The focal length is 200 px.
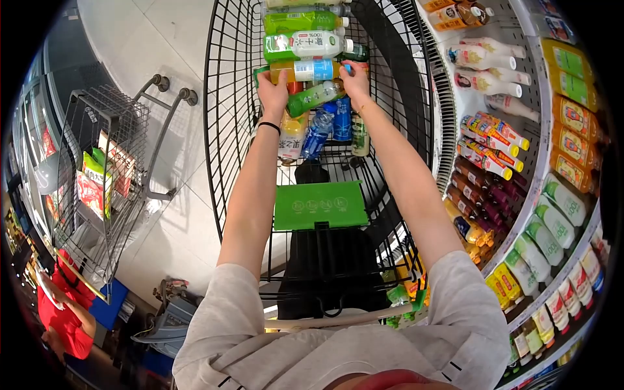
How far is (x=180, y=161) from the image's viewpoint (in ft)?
3.64

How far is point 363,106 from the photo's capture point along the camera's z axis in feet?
1.31

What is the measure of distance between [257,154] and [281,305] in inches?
17.36

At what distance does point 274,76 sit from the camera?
445 mm

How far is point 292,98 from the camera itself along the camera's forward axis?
49.4 centimetres

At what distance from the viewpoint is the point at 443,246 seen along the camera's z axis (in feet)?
0.80

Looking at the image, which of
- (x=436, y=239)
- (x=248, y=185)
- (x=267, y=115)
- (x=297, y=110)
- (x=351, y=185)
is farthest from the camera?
(x=351, y=185)

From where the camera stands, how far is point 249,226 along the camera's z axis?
12.45 inches

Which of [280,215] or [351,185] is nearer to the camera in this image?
[280,215]

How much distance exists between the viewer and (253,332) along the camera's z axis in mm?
219

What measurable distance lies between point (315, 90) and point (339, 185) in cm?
29.4

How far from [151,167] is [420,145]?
4.004 ft

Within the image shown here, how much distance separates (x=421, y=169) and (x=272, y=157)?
28.3cm

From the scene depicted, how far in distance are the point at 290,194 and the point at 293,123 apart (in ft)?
0.70

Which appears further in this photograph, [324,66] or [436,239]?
[324,66]

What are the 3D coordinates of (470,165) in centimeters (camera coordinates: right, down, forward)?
(66.9, -12.2, 63.7)

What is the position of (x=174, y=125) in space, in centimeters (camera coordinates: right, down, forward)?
(-84.9, -43.3, 98.2)

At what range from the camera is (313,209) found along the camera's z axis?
0.56 meters

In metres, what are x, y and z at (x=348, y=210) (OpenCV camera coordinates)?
(0.104, 0.043, 0.547)

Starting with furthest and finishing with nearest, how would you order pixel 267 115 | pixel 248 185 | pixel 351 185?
pixel 351 185
pixel 267 115
pixel 248 185

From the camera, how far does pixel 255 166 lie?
1.179 feet

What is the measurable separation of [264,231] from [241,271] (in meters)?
0.10

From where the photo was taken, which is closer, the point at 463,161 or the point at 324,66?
the point at 324,66
